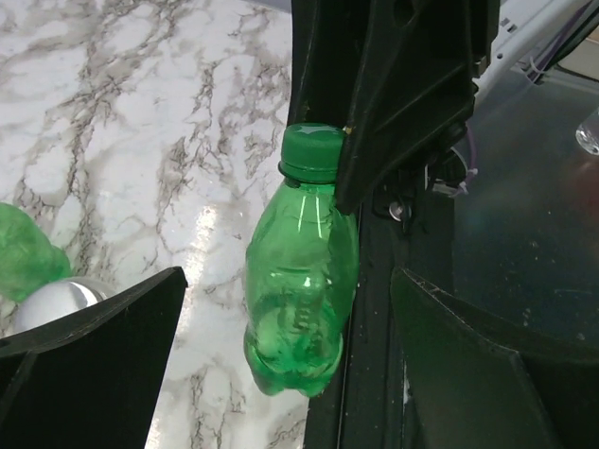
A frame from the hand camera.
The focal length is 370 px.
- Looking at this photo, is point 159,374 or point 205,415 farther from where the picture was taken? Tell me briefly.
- Point 205,415, by depth.
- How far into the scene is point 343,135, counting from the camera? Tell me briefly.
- Approximately 15.8 cm.
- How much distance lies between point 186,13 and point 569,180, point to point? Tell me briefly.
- Roughly 64.8 cm in a straight line.
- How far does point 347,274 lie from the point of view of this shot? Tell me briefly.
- Close to 17.6 cm.
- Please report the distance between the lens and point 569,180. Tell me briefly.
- Looks like 57.2 cm.
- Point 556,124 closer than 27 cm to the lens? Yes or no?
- No.
